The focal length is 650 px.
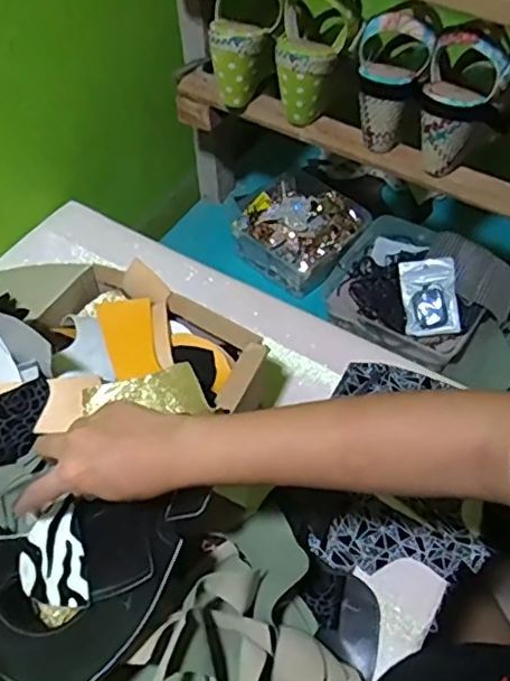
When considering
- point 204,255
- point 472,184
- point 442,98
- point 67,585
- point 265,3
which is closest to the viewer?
point 67,585

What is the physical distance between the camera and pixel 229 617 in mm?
471

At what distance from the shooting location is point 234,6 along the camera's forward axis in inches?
31.45

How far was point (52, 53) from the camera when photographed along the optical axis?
711mm

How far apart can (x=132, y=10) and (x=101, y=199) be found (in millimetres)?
249

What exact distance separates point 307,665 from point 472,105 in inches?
20.34

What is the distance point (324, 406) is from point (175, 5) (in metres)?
0.601

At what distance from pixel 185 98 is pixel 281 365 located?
36.9cm

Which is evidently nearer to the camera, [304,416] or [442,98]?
[304,416]

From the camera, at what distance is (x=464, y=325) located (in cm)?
80.6

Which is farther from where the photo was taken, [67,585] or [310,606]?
[310,606]

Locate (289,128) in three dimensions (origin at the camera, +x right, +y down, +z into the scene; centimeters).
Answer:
(4.1, -24.8, 76.9)

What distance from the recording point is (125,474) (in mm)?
431

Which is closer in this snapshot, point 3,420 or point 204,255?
point 3,420

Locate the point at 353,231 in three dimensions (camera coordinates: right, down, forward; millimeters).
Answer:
(140, -153, 912)

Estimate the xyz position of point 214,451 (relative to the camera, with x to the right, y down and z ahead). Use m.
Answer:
(-0.026, 0.073, 0.420)

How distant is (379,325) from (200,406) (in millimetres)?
370

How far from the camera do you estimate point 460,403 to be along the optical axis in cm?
37.6

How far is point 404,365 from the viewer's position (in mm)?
674

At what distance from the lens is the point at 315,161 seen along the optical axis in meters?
1.070

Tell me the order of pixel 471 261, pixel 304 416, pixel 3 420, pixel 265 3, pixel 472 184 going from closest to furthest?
pixel 304 416 < pixel 3 420 < pixel 472 184 < pixel 265 3 < pixel 471 261

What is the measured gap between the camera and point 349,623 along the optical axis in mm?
533
